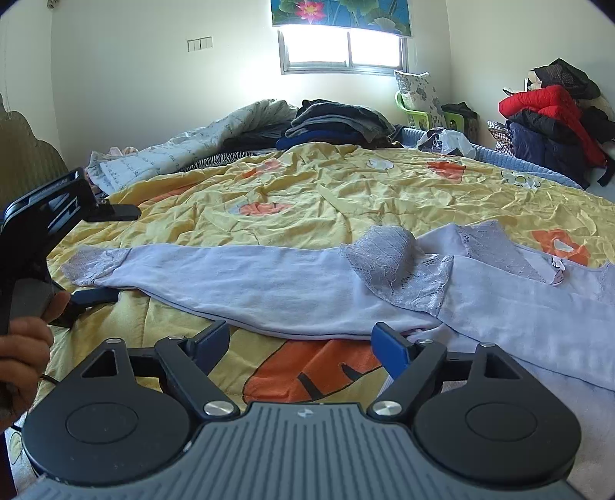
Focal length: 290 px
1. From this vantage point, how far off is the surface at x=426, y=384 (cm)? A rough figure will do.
Somewhere near 7 cm.
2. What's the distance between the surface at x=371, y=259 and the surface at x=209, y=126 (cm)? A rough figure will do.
That's roughly 119 cm.
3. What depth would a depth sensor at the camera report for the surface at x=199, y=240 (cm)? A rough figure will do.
Its depth is about 34 cm.
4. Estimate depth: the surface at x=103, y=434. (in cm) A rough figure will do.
Roughly 4 cm from the viewpoint.
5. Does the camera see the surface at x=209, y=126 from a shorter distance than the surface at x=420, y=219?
No.
